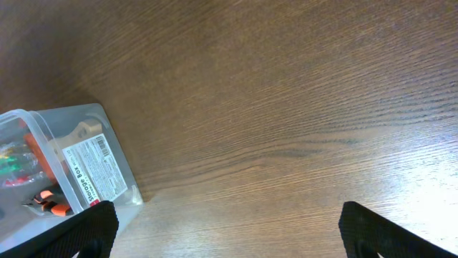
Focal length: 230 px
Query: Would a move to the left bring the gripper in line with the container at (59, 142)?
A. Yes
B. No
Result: A
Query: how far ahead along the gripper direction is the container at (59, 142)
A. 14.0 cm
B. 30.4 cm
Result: A
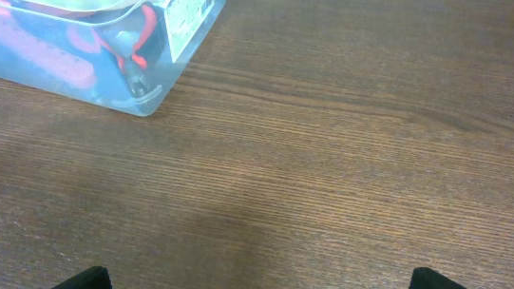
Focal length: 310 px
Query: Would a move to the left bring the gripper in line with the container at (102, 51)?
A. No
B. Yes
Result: B
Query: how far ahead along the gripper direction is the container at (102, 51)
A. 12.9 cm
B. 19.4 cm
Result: A
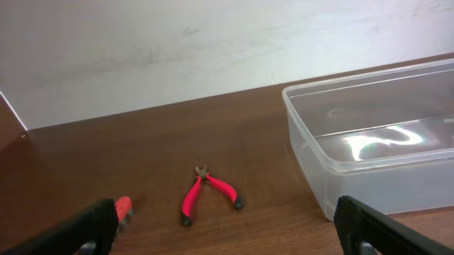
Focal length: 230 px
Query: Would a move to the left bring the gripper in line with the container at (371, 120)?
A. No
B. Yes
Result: A
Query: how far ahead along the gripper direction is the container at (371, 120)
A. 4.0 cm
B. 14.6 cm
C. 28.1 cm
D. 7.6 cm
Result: C
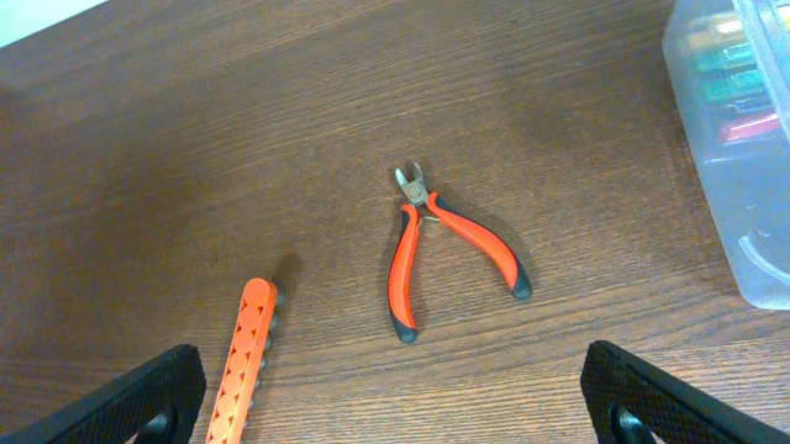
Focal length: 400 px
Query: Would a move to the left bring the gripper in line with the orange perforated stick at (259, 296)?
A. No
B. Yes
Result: B
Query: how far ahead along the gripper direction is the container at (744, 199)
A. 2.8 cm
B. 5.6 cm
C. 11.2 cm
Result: C
